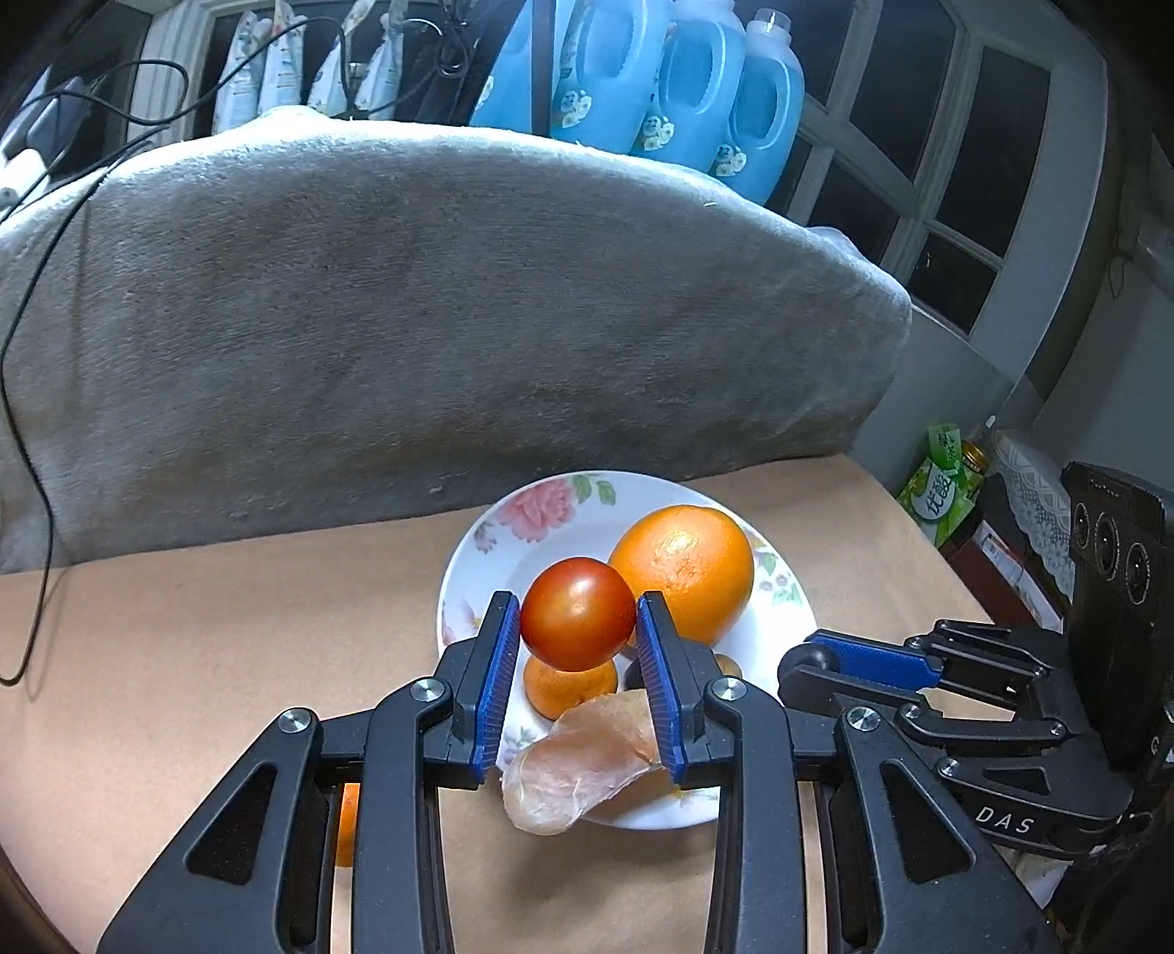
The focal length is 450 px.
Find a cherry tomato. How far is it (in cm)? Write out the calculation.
Location: (580, 607)
Endpoints: (540, 660), (613, 569)
Span in pixels = √((613 − 540)² + (660 − 569)²) = 117 px
Actual span ≈ 3.2 cm
Distance from the camera = focal length × actual span ÷ span in pixels = 450 × 3.2 ÷ 117 = 12.3 cm
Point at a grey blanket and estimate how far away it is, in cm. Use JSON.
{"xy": [295, 319], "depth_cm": 13.4}
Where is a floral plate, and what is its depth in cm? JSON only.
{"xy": [572, 514], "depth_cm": 23.5}
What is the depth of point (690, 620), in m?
0.172
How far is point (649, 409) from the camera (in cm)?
25.1
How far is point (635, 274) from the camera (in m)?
0.185
